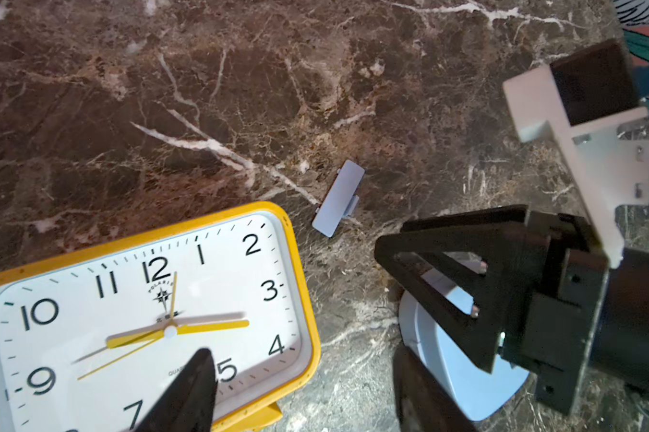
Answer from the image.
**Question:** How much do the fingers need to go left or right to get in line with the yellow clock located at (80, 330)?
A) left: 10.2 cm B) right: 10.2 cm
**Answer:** A)

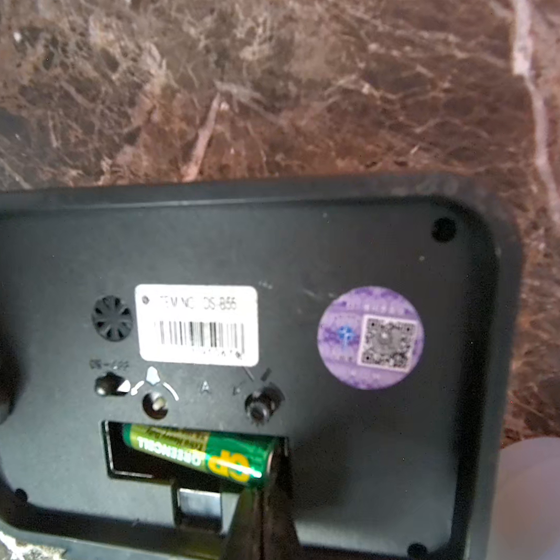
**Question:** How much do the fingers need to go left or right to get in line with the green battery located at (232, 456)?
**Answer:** left: 0.7 cm

